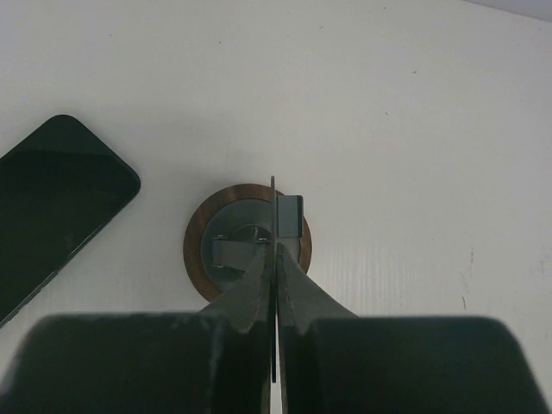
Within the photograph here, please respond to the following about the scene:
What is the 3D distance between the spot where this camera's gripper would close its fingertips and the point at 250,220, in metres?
0.08

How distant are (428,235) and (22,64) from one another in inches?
12.92

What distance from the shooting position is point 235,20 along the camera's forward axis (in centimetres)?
25.5

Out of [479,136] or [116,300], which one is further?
[479,136]

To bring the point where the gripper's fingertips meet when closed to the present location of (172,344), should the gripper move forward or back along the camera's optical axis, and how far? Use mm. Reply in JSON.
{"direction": "back", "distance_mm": 117}

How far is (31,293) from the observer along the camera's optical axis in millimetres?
206

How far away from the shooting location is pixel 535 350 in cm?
32.3

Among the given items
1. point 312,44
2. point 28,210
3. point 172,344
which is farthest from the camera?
point 312,44

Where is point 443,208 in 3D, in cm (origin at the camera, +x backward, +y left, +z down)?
(-30.1, -15.0, -0.3)

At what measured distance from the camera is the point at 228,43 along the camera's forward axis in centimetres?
25.2

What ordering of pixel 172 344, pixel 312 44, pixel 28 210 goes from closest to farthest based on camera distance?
pixel 172 344
pixel 28 210
pixel 312 44

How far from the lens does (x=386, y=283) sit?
0.28 metres

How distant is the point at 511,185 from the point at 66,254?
382 mm

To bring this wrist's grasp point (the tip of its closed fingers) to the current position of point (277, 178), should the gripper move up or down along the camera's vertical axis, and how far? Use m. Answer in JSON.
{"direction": "up", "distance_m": 0.043}

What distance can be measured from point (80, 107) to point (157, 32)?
7.6 centimetres

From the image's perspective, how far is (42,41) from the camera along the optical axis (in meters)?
0.22

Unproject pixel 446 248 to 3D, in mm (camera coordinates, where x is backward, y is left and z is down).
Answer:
(-299, -152, 33)

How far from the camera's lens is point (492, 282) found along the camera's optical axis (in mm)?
312

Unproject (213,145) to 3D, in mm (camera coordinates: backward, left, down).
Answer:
(-246, 46, -48)

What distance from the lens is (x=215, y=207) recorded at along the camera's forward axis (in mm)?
235

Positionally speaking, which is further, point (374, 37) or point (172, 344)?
point (374, 37)

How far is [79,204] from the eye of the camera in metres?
0.21

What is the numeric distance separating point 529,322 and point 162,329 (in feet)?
1.31

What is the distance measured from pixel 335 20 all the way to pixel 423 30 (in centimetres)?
8.7

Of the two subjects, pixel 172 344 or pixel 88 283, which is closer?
pixel 172 344

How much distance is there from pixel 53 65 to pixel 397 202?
0.898ft

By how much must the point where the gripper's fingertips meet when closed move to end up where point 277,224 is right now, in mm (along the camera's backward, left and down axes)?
(-6, -2, -12)
